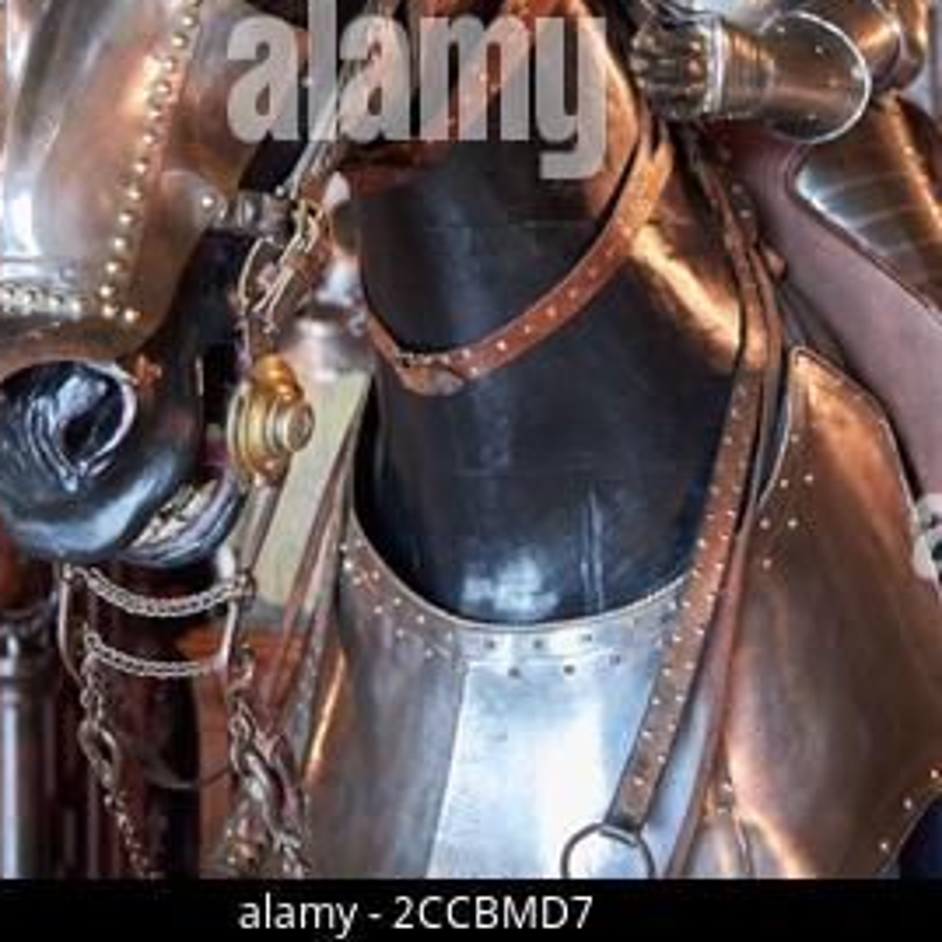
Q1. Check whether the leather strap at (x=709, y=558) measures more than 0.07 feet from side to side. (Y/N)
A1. Y

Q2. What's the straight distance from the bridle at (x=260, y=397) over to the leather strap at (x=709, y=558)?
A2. roughly 1.6 feet

